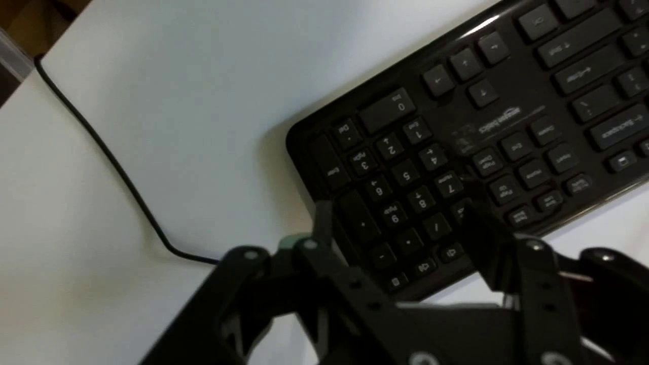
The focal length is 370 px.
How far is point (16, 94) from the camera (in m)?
0.271
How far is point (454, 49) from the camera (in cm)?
23.0
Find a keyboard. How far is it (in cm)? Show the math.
Pixel: (512, 103)
Edges: (445, 35), (551, 231)
Span in pixels = √((551 − 445)² + (231 − 35)²) = 223 px
True span ≈ 13.5 cm
Distance = focal length × true span / span in pixels = 370 × 13.5 / 223 = 22.4 cm
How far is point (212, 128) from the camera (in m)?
0.260
